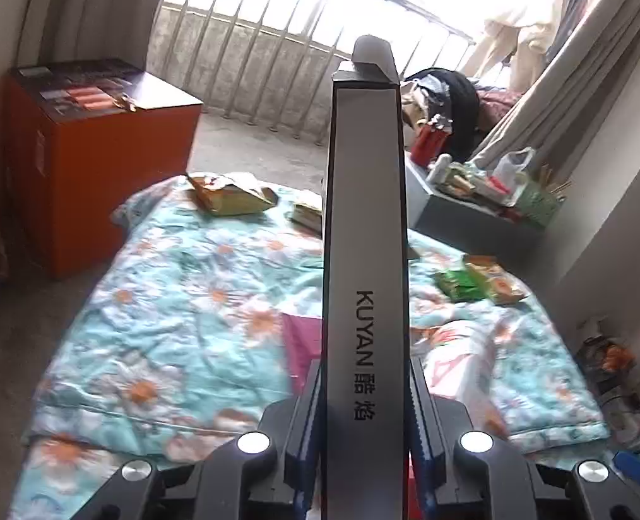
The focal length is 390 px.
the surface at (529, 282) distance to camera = 146 cm
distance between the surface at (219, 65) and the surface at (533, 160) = 177 cm
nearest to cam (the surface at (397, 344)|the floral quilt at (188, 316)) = the surface at (397, 344)
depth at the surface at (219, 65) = 204 cm
